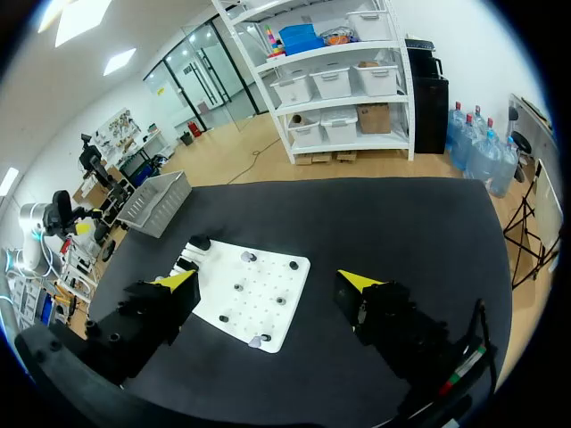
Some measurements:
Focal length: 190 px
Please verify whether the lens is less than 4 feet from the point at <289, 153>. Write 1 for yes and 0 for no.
0
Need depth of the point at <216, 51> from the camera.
Maybe 7.8 feet.
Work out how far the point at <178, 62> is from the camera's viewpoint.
Looks like 8.6 feet.
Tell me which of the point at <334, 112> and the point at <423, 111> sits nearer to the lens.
Should be the point at <423, 111>.
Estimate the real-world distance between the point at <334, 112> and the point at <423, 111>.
roughly 2.6 feet
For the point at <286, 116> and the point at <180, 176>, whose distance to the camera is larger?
That's the point at <286, 116>.
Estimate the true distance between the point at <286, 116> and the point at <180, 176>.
Around 4.6 feet.
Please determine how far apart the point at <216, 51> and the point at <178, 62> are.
I'd say 3.2 feet.
